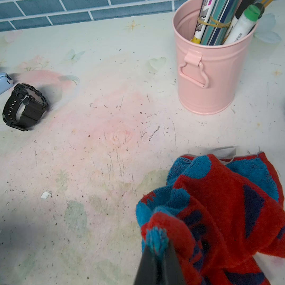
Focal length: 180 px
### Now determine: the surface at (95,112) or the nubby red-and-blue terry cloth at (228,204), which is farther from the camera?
The surface at (95,112).

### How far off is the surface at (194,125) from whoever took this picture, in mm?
282 millimeters.

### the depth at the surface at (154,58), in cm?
37.0 centimeters.

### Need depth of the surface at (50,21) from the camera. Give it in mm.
530 millimeters.

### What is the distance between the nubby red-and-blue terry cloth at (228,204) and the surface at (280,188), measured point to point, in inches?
3.3 inches.

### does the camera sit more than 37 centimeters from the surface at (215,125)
No.

